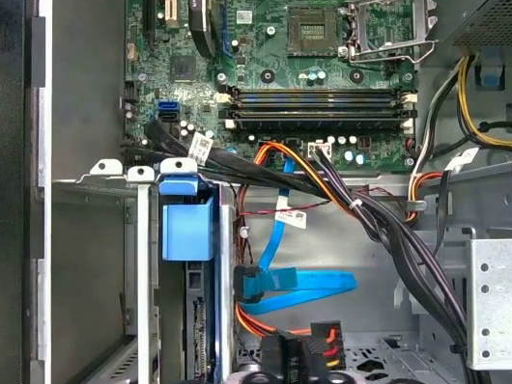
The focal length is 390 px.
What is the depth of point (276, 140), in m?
0.31
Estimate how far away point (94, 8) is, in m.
0.26
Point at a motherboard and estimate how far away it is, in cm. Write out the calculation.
Position in the image: (241, 58)
Edges: (126, 71), (415, 71)
Size in pixels = 415 - 126 = 289 px
Actual size: about 24.4 cm
Depth = focal length * actual size / size in pixels = 390 * 24.4 / 289 = 32.9 cm
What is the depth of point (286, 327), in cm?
33.3
